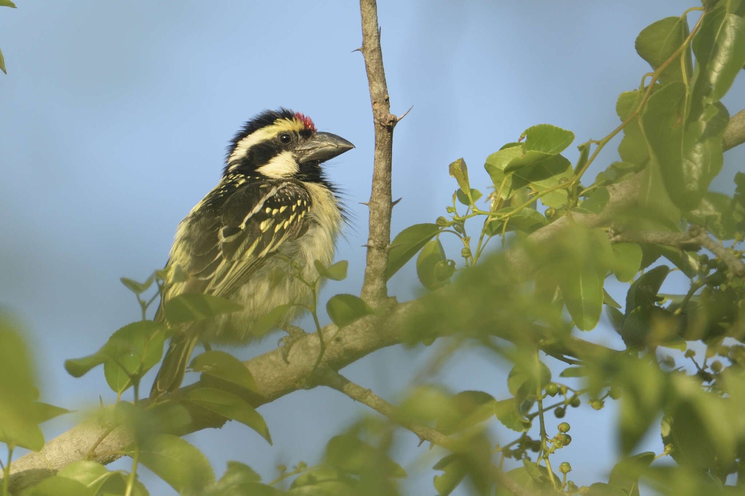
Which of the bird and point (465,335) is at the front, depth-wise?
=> point (465,335)
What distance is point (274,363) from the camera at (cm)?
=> 30.2 centimeters
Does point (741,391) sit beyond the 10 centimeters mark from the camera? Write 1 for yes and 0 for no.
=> 1
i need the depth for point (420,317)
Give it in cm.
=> 17.8 centimeters
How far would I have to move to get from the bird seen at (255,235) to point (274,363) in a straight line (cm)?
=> 10.0 centimeters
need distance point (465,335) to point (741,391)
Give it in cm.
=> 6.2 centimeters
